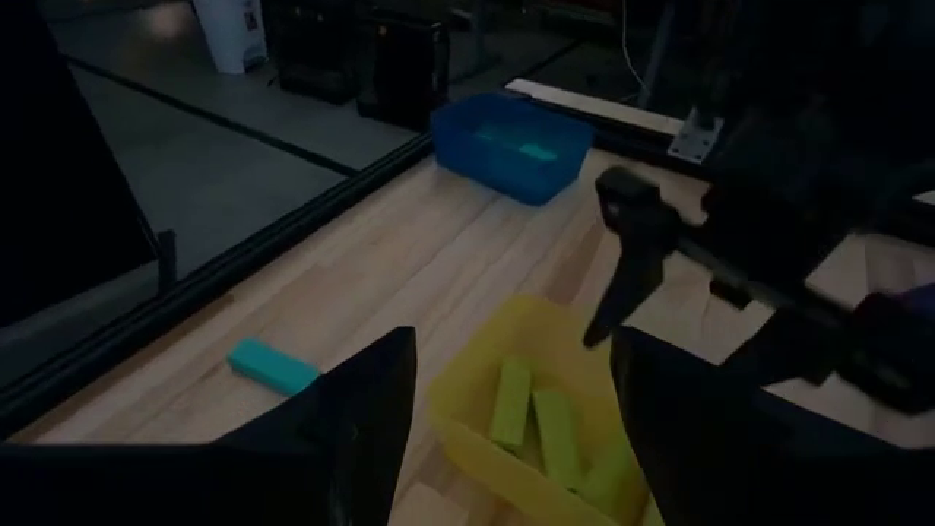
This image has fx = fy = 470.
Query: Please report the distance between the lens and the yellow-green block @ (x=512, y=406).
[1] 34.4 cm
[2] 17.5 cm
[3] 133.7 cm
[4] 67.8 cm
Result: 1
Query: Side of the yellow bin @ (x=533, y=329) with respect to the end effector: left or right?
[1] left
[2] right
Result: 2
Query: How far is the yellow bin @ (x=533, y=329) in front of your fingers, counting only the gripper's forward direction?
[1] 59.4 cm
[2] 23.5 cm
[3] 94.5 cm
[4] 37.4 cm
Result: 2
